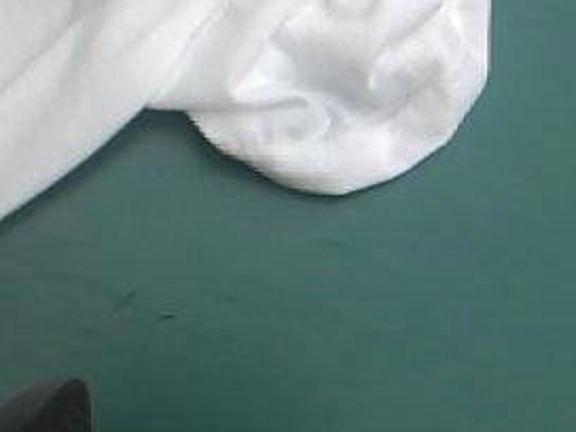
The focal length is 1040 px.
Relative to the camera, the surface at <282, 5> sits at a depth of 33 centimeters.
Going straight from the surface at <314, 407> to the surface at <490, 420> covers 6 centimeters.
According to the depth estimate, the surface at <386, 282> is 34 centimeters from the camera.
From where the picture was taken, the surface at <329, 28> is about 33 centimeters away.
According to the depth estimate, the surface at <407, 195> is 34 centimeters from the camera.
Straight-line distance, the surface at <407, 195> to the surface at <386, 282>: 3 centimeters.
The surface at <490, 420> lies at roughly 33 centimeters from the camera.
